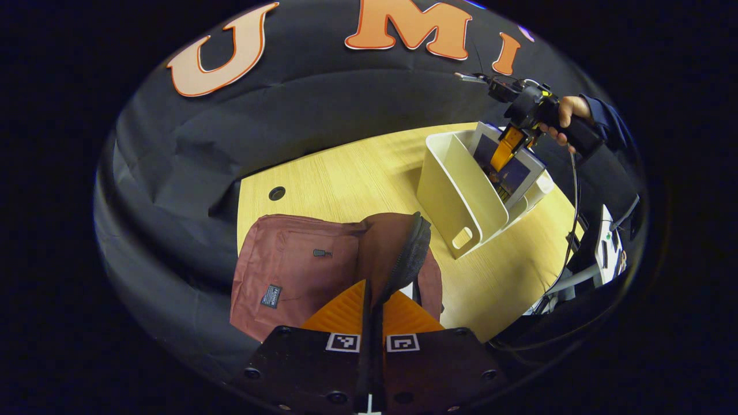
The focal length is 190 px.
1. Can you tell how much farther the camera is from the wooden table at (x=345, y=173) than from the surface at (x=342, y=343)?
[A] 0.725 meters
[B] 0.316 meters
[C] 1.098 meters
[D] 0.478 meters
[D] 0.478 meters
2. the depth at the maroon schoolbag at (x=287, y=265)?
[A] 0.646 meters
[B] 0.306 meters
[B] 0.306 meters
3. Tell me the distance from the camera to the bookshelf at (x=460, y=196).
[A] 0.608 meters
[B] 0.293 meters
[B] 0.293 meters
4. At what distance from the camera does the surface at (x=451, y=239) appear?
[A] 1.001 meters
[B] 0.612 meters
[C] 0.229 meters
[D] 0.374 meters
[D] 0.374 meters
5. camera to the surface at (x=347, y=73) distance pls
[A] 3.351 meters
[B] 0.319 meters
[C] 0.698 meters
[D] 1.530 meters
[B] 0.319 meters
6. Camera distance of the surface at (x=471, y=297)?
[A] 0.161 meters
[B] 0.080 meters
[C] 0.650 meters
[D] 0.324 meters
[D] 0.324 meters
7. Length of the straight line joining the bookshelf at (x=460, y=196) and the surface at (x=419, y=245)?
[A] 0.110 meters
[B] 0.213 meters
[B] 0.213 meters
